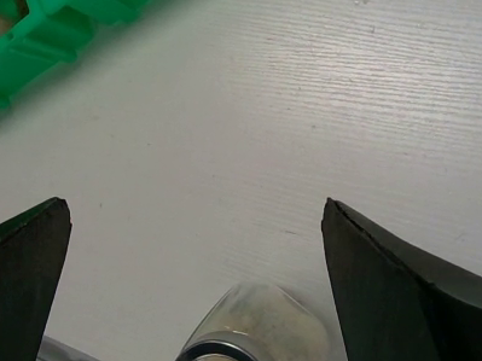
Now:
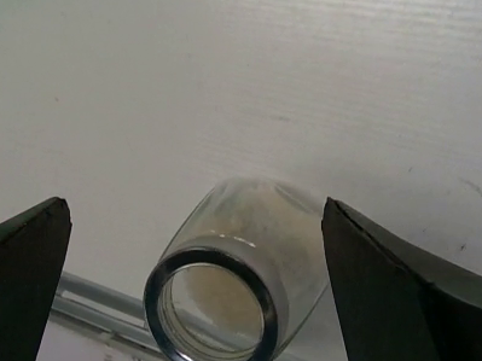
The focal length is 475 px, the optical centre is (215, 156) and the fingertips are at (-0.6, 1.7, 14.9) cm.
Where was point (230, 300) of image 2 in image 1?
out of view
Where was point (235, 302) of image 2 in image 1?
out of view
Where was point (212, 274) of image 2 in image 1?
out of view
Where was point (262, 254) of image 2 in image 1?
[269, 349]
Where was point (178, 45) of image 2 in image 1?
[205, 167]
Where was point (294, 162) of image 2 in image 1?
[298, 269]
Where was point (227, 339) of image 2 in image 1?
out of view
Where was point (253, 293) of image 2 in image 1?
out of view
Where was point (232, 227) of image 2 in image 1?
[244, 325]
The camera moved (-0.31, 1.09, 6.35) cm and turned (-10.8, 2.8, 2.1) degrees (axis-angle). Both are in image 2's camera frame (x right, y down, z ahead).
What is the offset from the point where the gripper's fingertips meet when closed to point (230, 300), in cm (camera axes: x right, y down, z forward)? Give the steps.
In image 1: out of view, so can't triangulate
Depth: about 25.4 cm
Right of the camera = (x - centre x) * depth / focal length = (230 - 215) * 25.4 / 475 = 0.8 cm
Down from the camera = (y - centre y) * depth / focal length = (300 - 156) * 25.4 / 475 = 7.7 cm
From the fingertips = (right, down, depth) - fingertips = (0.8, 7.7, 25.4) - (-0.6, 1.7, 14.9) = (1.4, 6.0, 10.5) cm
Between the fingers? no
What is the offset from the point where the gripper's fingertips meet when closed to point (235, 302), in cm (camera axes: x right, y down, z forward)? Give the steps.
In image 1: out of view, so can't triangulate
Depth: about 25.1 cm
Right of the camera = (x - centre x) * depth / focal length = (235 - 215) * 25.1 / 475 = 1.1 cm
Down from the camera = (y - centre y) * depth / focal length = (302 - 156) * 25.1 / 475 = 7.7 cm
From the fingertips = (right, down, depth) - fingertips = (1.1, 7.7, 25.1) - (-0.6, 1.7, 14.9) = (1.7, 6.0, 10.2) cm
Between the fingers? no
